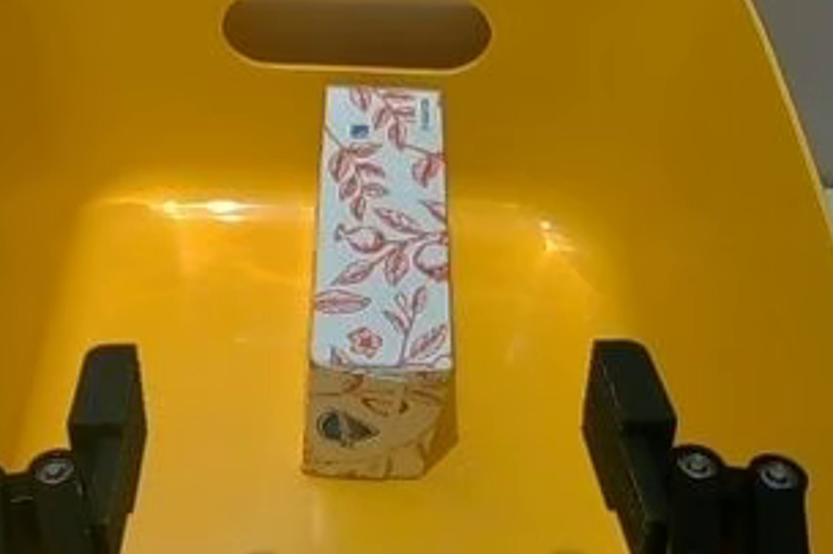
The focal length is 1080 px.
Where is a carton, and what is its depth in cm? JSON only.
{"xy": [380, 282], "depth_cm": 28.0}
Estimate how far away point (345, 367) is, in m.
0.265
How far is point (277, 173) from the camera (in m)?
0.372
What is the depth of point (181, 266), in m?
0.361
